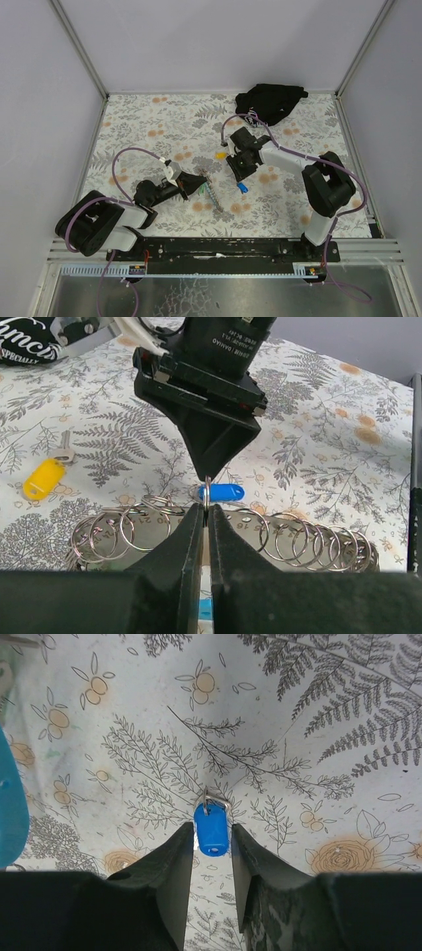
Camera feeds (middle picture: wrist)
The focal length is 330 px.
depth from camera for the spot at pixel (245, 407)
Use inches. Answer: 9.7 inches
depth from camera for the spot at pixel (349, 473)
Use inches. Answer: 15.8 inches
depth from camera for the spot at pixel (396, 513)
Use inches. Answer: 14.4 inches
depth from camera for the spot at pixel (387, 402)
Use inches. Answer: 21.8 inches
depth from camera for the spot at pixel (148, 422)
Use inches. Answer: 15.8 inches
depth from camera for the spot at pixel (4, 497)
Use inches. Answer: 11.5 inches
